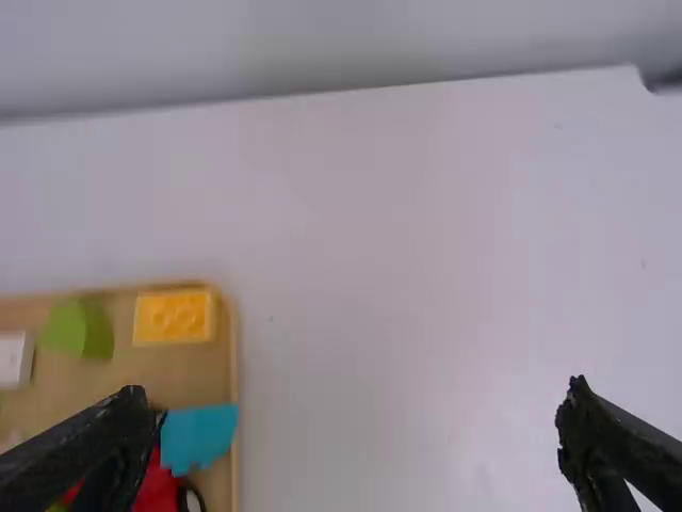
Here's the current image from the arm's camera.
3D distance between the blue plastic block at pixel (198, 435) and the spot at (460, 368):
17 centimetres
the light-brown wooden parts tray at pixel (231, 368) depth from viewpoint:
27 centimetres
the yellow studded brick at pixel (174, 315) distance from viewpoint:
27 centimetres
nearest pick (the spot at (41, 97), the spot at (565, 374)):
the spot at (565, 374)
the blue plastic block at pixel (198, 435) camera range:
23 centimetres
3D distance between the spot at (565, 374) and the spot at (41, 97):
47 centimetres
farther target (the spot at (307, 91), the spot at (432, 333)):
the spot at (307, 91)
the spot at (307, 91) to the yellow studded brick at pixel (174, 315) dist:
23 centimetres
